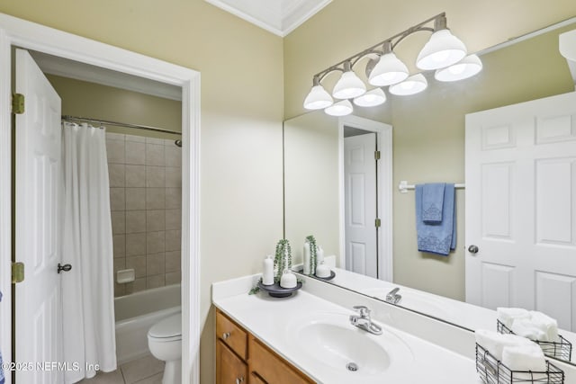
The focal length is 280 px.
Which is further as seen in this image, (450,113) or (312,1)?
(312,1)

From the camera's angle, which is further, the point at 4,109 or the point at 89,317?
the point at 89,317

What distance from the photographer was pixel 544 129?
90cm

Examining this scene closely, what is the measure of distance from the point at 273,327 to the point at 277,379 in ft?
0.67

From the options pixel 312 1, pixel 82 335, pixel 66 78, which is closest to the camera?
pixel 312 1

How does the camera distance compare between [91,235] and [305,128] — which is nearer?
[305,128]

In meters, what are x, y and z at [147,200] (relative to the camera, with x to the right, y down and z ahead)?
(-1.47, 0.09, 2.92)

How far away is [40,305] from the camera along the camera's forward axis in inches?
55.2

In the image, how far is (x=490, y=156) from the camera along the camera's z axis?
1018 millimetres

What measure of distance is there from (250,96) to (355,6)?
750mm

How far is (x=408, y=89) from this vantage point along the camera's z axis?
4.10ft

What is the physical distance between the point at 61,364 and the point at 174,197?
5.50 feet

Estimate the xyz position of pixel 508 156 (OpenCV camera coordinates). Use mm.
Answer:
(769, -125, 971)

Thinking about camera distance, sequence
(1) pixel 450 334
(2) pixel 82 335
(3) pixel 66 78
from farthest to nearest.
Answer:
(3) pixel 66 78 → (2) pixel 82 335 → (1) pixel 450 334

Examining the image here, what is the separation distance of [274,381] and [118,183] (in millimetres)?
2456

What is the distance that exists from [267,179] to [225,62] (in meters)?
0.74

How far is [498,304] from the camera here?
1010mm

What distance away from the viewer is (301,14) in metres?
1.73

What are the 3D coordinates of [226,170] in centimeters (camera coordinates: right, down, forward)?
(-36, -13, 164)

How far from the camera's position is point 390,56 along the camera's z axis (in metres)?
1.16

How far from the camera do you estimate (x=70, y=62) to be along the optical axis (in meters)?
2.20

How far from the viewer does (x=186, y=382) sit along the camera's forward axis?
5.07 feet

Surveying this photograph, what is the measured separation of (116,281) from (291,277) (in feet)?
6.83
